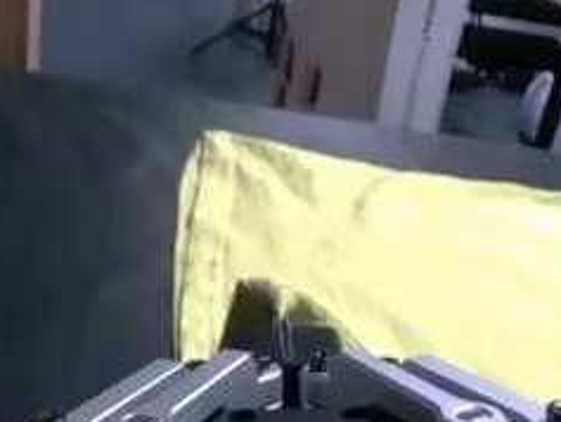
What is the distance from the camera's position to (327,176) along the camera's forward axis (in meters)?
0.490

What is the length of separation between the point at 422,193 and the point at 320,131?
0.102 m

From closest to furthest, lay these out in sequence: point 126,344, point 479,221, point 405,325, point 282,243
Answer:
point 126,344, point 405,325, point 282,243, point 479,221

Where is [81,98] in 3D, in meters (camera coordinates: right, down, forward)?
(-0.140, -0.079, 0.538)

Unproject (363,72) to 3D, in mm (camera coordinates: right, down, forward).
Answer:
(139, -236, 1313)

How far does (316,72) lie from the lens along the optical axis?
157.6cm

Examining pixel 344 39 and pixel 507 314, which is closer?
pixel 507 314

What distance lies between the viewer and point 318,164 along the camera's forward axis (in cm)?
49.8

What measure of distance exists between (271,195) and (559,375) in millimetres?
184

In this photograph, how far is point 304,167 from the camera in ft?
1.605

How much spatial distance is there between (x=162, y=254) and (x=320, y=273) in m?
0.079

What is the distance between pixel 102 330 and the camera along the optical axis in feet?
1.064

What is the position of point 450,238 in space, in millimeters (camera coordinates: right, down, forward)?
(96, 15, 448)

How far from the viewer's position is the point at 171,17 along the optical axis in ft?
12.802

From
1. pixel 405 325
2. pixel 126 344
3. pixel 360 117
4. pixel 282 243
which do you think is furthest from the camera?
pixel 360 117

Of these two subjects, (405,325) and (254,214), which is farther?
(254,214)

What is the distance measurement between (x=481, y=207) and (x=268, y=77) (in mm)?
2875

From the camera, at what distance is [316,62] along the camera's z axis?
1.577 metres

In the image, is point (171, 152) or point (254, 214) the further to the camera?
point (171, 152)

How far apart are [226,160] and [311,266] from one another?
11.7cm

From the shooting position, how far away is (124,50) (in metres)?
3.301

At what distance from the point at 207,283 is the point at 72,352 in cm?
7.5

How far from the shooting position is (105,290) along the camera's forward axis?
13.70 inches
